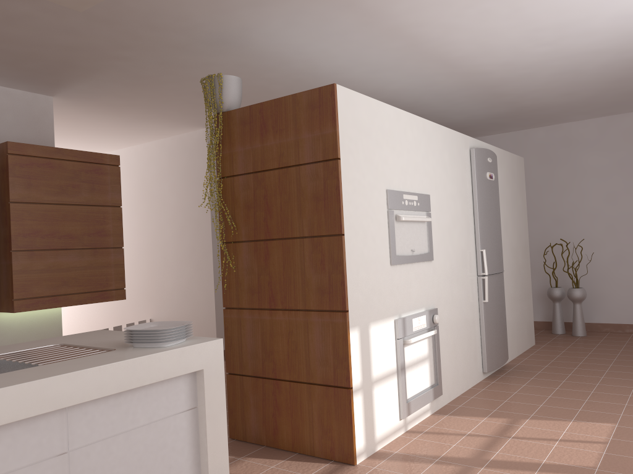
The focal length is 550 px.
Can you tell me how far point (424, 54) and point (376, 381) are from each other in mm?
2354

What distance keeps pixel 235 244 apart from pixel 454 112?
3.42 m

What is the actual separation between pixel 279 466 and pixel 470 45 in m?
3.00

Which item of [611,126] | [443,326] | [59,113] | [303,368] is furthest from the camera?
[611,126]

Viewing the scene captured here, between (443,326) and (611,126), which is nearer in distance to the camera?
(443,326)

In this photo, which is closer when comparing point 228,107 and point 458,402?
point 228,107

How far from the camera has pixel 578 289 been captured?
242 inches

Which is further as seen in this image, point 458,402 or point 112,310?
point 112,310

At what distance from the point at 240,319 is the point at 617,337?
4.66 meters

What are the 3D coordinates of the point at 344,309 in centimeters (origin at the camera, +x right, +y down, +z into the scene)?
(14, 38, 286)

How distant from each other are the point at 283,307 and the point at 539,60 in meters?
2.82

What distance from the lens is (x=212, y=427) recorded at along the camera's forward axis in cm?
210

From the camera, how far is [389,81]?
457 cm

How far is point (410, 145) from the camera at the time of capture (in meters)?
3.59

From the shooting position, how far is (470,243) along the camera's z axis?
4.40 metres

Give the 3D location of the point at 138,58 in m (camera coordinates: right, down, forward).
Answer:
(-1.21, -1.22, 3.74)

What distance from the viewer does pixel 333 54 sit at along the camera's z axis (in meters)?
3.86

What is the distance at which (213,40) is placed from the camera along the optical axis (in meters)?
3.49

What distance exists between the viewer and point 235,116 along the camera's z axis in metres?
3.29

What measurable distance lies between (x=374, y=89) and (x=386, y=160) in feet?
5.54

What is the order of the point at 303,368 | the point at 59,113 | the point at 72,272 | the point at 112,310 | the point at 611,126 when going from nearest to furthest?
the point at 303,368 → the point at 72,272 → the point at 59,113 → the point at 611,126 → the point at 112,310

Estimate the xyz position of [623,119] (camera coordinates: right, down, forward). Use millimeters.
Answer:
(3496, -1341, 6244)

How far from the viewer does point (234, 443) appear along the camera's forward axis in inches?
129
